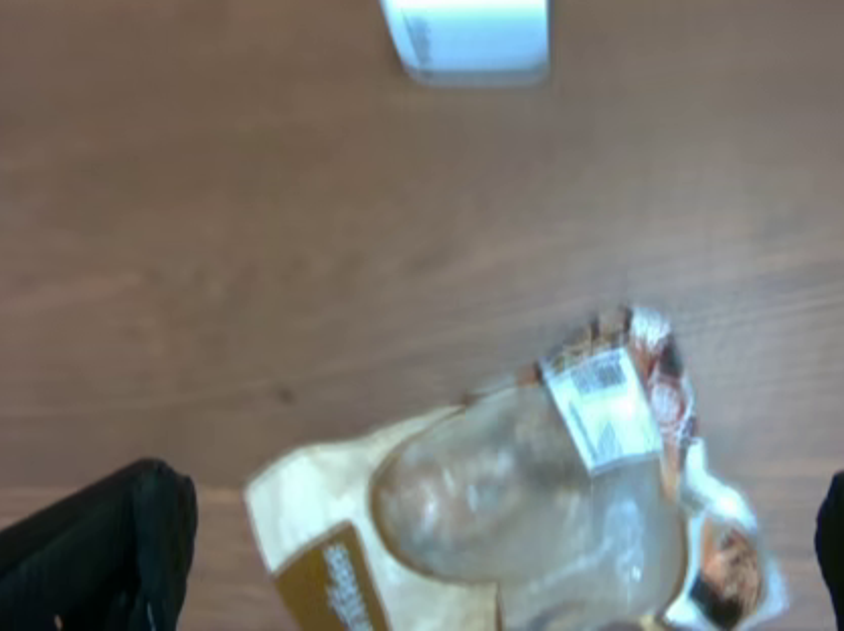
Q1. Which way — left or right — should the gripper slide to avoid the packet at <527, 512>?
A1. Left.

Q2. The packet at <527, 512> doesn't move. Which direction in the frame, up or down, does the printed label at <600, 395> have to travel to reach it?
A2. Down.

Q3. In terms of horizontal position, is the gripper to the right of the printed label at <600, 395>? Return a boolean.
A3. False

